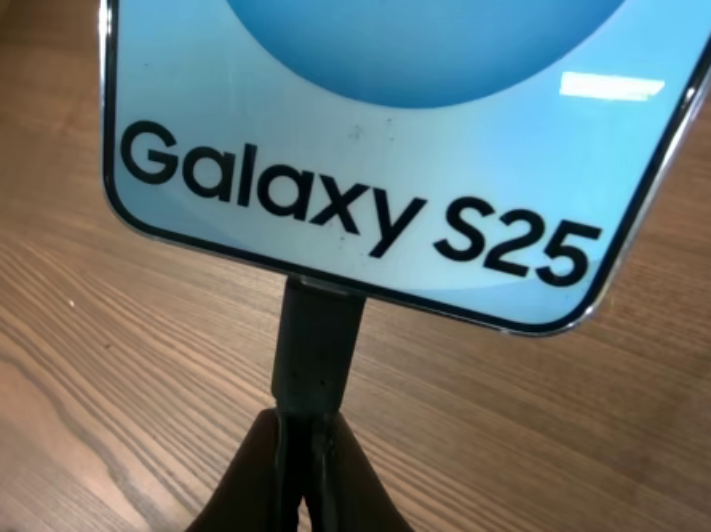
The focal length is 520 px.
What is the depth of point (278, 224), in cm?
6.7
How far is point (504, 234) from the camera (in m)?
0.062
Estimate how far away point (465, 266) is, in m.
0.063
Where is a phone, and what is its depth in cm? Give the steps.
Position in the image: (397, 122)
Edge pixels: (103, 146), (676, 146)
Size in pixels = 676 - 103 = 573 px
Actual size ≈ 6.7 cm
Distance from the camera = focal length * actual size / size in pixels = 520 * 6.7 / 573 = 6.1 cm
